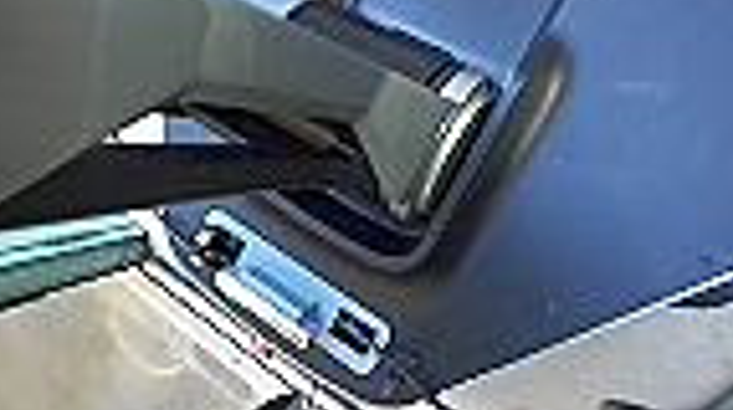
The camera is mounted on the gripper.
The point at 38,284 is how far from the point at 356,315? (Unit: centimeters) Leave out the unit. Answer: 68.4
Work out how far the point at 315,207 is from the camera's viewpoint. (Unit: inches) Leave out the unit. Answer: 16.4
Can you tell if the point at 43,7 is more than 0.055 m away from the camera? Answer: Yes
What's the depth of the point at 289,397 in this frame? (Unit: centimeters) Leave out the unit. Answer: 10.4
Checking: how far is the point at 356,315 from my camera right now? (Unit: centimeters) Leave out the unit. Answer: 40.9
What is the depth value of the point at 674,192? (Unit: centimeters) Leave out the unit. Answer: 33.2
